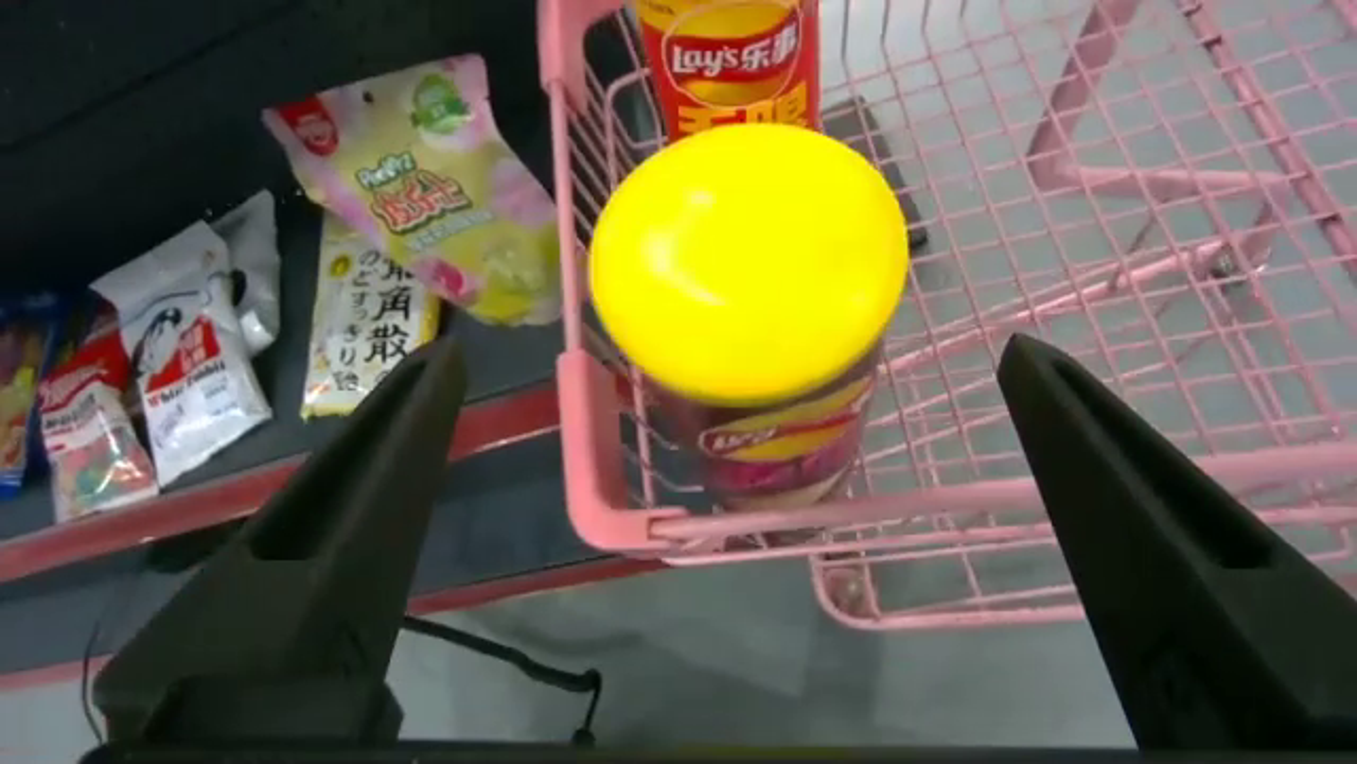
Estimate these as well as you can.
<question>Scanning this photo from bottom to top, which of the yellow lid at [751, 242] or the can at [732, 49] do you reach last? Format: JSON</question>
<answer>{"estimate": "the can"}</answer>
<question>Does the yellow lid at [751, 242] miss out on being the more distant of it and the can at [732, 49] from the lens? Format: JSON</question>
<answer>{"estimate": "yes"}</answer>
